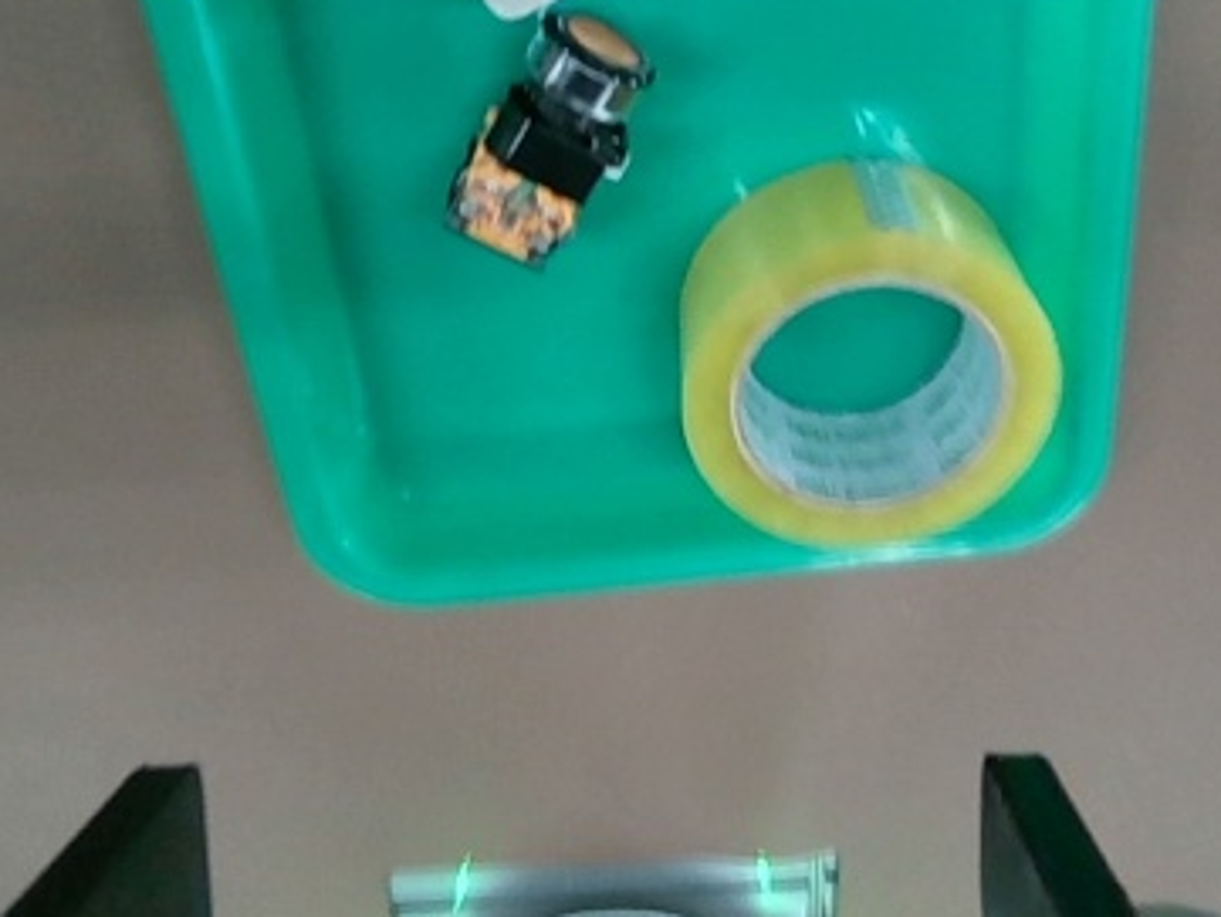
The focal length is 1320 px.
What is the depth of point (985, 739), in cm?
53.1
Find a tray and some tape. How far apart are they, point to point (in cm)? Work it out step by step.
Tray: at (475, 411), depth ~ 43.9 cm
Tape: at (894, 475), depth ~ 41.4 cm
Difference in the image plane ~ 13.7 cm
Depth difference = 43.9 - 41.4 = 2.5 cm
Straight-line distance = sqrt(difference in the image plane**2 + depth difference**2) = sqrt(13.7**2 + 2.5**2) = 13.9 cm
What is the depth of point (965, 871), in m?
0.571
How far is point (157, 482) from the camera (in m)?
0.447
